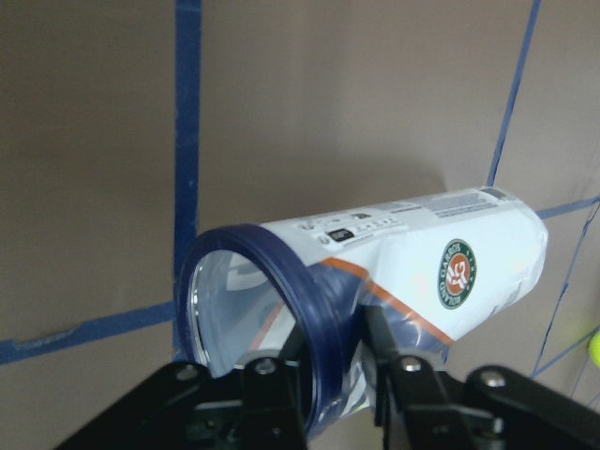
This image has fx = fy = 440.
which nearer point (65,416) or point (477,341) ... point (65,416)
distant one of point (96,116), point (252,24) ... point (252,24)
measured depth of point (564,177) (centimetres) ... 41
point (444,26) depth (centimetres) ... 24
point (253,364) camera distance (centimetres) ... 11
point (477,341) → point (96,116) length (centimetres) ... 39
